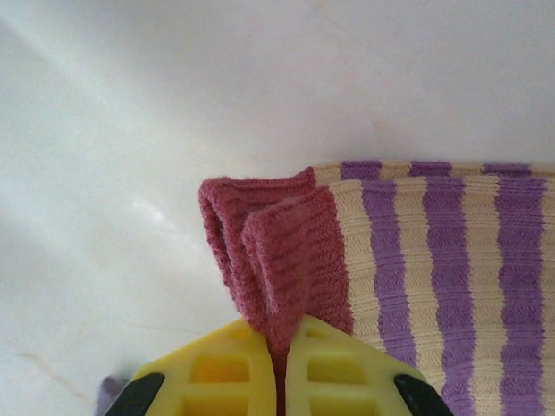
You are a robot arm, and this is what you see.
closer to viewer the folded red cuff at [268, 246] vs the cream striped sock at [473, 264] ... the folded red cuff
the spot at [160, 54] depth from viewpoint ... 13.6 cm
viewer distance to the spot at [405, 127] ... 11.7 cm
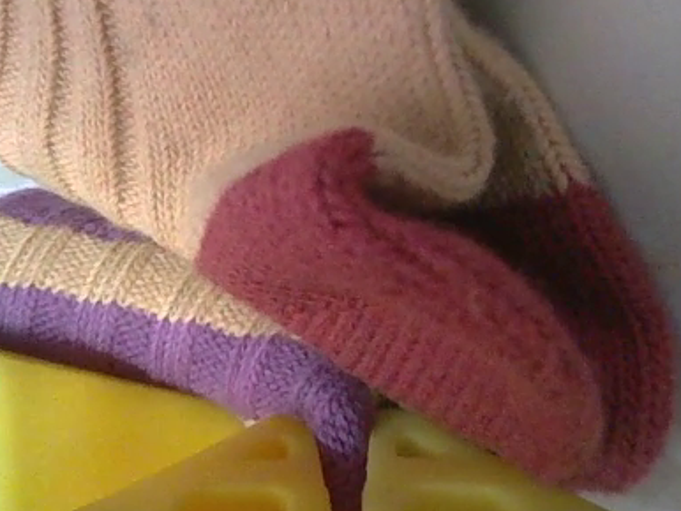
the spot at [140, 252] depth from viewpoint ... 9.4 cm
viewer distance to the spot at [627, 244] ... 6.6 cm
